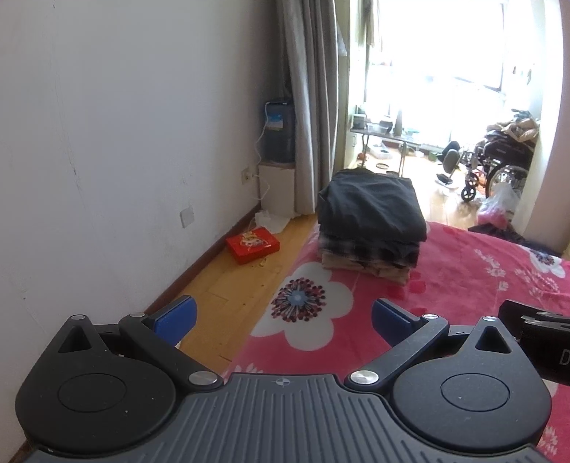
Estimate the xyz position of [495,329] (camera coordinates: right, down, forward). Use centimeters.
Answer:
(7.8, 3.6, 7.3)

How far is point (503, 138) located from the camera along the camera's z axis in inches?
61.29

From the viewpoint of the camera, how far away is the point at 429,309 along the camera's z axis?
0.543 meters

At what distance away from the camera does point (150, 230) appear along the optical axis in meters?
1.021

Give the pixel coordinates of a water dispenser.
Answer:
(279, 155)

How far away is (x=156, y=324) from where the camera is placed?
0.097 metres

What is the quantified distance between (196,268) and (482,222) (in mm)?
1950

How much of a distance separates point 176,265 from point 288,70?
1.275m

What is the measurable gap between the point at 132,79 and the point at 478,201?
8.626 feet

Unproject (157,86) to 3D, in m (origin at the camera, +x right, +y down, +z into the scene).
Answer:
(-0.484, -0.553, 0.843)

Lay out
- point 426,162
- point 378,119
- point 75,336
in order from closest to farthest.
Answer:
point 75,336
point 378,119
point 426,162

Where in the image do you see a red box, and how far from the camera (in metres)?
(252,245), 1.477 metres

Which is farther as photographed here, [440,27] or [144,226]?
[440,27]

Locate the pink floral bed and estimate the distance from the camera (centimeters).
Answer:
[465,279], 61.1 centimeters

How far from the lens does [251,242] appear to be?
149.4 cm

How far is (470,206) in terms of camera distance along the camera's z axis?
6.675 ft

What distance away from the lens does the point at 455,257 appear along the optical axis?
27.02 inches

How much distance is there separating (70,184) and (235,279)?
89.9cm

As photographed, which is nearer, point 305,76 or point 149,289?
point 149,289

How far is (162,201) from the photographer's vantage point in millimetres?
1052
